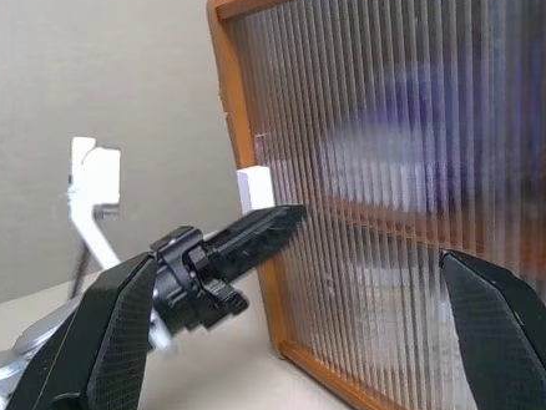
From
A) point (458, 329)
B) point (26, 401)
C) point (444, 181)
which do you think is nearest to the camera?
point (26, 401)

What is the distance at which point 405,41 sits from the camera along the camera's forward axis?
0.792ft

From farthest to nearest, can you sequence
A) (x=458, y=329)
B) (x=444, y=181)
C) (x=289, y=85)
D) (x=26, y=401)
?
(x=289, y=85) > (x=444, y=181) > (x=458, y=329) > (x=26, y=401)

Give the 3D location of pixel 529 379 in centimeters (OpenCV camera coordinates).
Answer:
(3.9, 2.6, 7.3)

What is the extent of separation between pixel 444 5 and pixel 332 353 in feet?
0.876

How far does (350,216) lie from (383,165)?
0.049m

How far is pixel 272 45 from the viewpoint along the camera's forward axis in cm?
33.2

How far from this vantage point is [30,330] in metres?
0.304

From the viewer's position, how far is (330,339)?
1.260 ft

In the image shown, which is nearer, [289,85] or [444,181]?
[444,181]

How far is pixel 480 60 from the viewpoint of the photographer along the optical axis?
0.699 feet

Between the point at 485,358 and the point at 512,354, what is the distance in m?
0.011

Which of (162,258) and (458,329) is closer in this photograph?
(458,329)

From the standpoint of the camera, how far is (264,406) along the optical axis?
0.397 m

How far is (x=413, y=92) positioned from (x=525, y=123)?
59mm

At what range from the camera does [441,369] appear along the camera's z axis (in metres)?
0.290

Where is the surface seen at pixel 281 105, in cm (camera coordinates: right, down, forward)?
(0.5, -6.8, 34.4)

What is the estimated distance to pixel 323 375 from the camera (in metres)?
0.396

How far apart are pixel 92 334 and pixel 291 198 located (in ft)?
0.967

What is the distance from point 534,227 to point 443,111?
2.61 inches

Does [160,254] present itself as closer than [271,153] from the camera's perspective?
Yes

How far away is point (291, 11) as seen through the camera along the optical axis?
0.305 m

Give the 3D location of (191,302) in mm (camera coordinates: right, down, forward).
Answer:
(-45, 54, 271)
